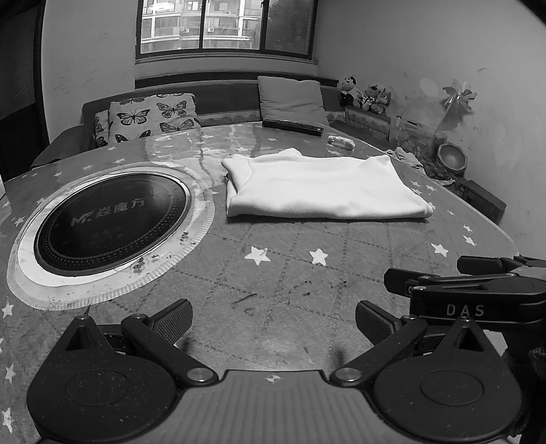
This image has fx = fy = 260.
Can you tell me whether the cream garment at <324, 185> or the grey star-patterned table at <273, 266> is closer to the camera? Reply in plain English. the grey star-patterned table
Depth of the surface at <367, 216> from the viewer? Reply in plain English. Close to 0.301 m.
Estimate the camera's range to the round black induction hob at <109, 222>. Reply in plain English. It's roughly 0.270 m from the lens.
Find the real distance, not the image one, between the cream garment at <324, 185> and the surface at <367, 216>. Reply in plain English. Just about 0.067 m.
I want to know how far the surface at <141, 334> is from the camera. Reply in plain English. Roughly 0.079 m.
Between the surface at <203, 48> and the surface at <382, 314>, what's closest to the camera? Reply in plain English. The surface at <382, 314> is nearer.
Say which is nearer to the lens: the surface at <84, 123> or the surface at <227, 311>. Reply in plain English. It's the surface at <227, 311>.
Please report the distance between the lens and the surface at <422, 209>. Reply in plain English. Looks like 0.310 m.
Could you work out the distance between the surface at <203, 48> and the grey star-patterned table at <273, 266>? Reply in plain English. The distance is about 2.788 m.
